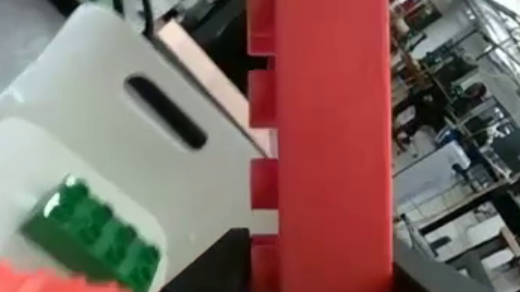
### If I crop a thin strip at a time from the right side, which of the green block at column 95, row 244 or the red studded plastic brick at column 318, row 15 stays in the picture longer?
the green block

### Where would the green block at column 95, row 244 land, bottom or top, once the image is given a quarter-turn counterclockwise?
bottom

